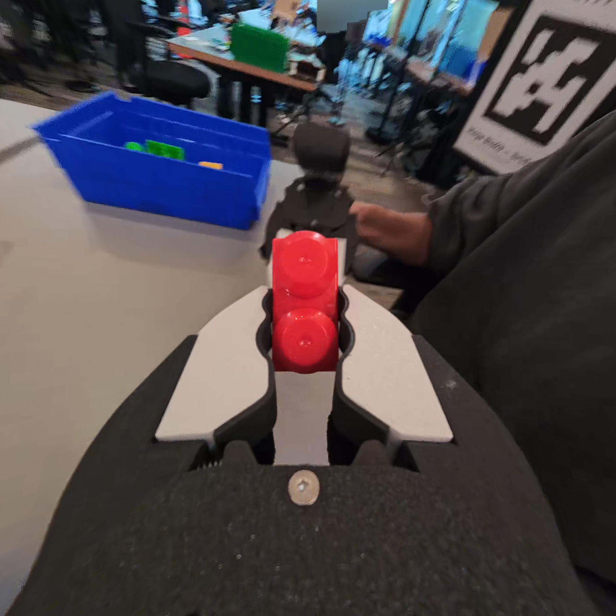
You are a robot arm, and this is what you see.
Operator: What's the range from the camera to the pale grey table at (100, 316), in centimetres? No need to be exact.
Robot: 30
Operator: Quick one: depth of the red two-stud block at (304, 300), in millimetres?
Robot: 113
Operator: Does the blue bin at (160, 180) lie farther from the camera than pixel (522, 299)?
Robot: Yes.
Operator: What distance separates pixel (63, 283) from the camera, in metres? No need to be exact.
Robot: 0.31
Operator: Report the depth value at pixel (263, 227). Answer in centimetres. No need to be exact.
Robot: 47
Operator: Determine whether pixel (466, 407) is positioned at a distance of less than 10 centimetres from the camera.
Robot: Yes.
